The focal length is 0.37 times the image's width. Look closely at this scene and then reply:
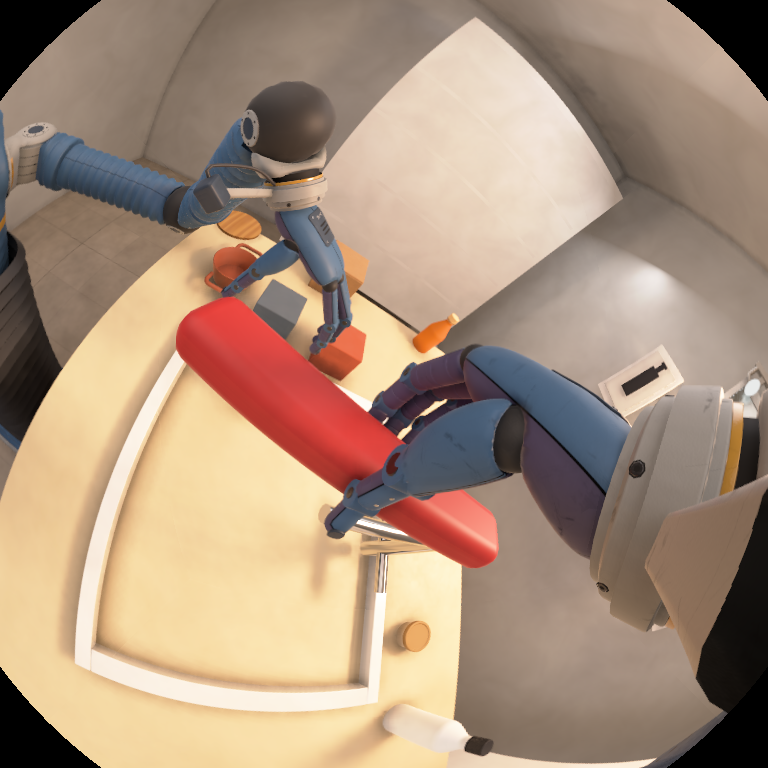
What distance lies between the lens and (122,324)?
366 mm

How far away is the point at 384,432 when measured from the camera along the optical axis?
183 mm

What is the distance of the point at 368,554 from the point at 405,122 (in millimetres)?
1883

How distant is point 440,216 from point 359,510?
73.34 inches

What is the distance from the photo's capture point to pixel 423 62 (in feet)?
2.669

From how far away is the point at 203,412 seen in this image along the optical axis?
0.421 m

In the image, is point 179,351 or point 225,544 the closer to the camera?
point 179,351

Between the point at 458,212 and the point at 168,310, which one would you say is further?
the point at 458,212

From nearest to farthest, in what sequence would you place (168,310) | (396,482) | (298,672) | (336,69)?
(396,482) → (298,672) → (168,310) → (336,69)

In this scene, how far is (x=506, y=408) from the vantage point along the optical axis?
3.33 inches

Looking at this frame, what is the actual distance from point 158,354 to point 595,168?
2.292 meters

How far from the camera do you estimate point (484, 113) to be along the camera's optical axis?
1019 millimetres

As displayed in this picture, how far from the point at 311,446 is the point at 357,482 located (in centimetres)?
3.1

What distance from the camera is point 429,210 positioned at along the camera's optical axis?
1.556m

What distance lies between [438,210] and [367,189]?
0.459 meters

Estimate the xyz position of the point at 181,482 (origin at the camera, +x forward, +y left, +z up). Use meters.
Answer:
(0.345, 0.309, -0.150)

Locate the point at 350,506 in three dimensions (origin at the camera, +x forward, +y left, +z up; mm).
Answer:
(141, 18, -64)

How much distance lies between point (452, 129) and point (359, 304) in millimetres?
1292

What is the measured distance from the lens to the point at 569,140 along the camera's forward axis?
101.4cm

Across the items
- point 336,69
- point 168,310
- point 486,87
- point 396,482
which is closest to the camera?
point 396,482

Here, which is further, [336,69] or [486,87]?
[336,69]

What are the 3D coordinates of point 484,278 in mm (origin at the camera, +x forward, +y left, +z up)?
(1901, -728, 764)

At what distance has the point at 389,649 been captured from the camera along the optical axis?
15.36 inches
